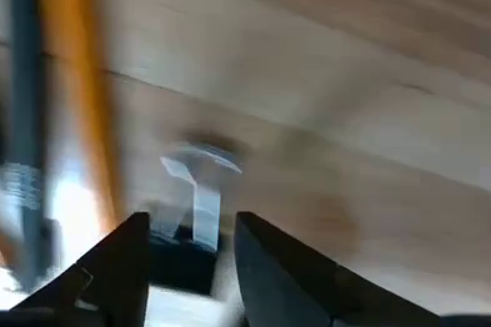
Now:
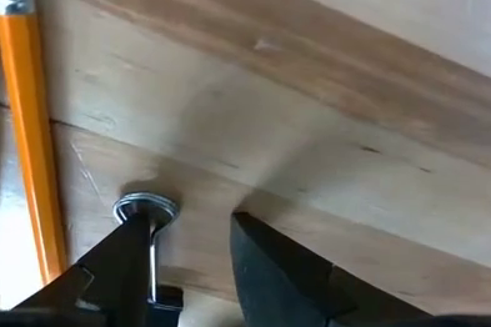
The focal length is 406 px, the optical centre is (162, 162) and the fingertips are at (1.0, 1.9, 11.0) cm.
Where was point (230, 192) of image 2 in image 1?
[274, 135]
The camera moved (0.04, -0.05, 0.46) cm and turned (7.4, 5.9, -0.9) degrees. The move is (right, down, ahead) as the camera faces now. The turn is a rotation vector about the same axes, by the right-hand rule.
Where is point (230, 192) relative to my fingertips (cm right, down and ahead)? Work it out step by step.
Match in image 1: (274, 135)
Lens distortion: small
Corrected for the turn = (274, 135) rotated by (-7.4, -5.9, 0.9) degrees = (230, 189)
Shift in y = 189 - 192 = -3 px, too small to triangulate
Depth by eye ~ 9.8 cm
Right of the camera = (x - centre x) * depth / focal length = (230 - 162) * 9.8 / 406 = 1.6 cm
Down from the camera = (y - centre y) * depth / focal length = (192 - 162) * 9.8 / 406 = 0.7 cm
Offset = (right, down, depth) - fingertips = (1.6, 0.7, 9.8) - (1.0, 1.9, 11.0) = (0.6, -1.2, -1.2) cm
Between the fingers? maybe
